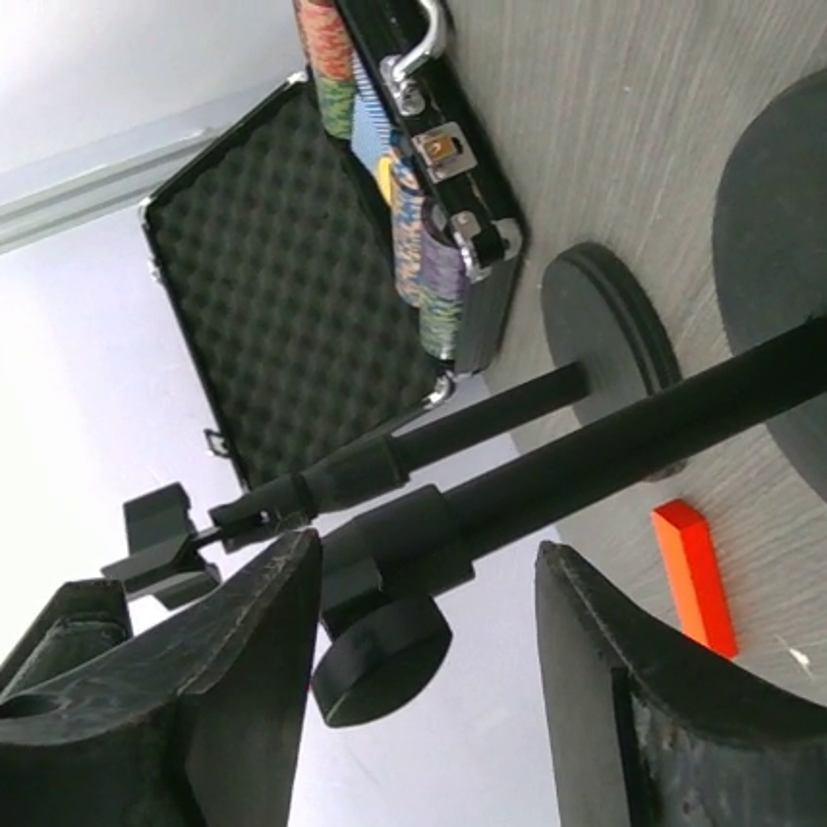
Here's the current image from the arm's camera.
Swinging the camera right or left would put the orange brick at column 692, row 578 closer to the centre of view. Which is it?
right

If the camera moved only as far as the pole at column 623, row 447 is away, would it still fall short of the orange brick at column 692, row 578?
yes

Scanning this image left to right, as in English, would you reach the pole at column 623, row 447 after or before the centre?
after

